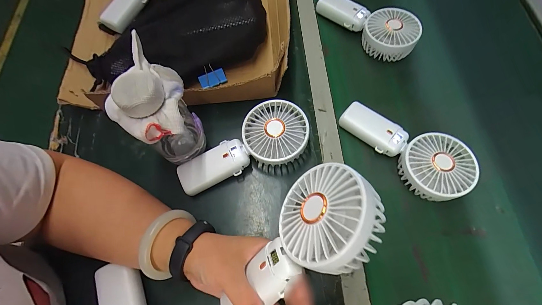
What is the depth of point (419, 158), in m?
0.329
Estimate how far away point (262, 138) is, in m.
0.313
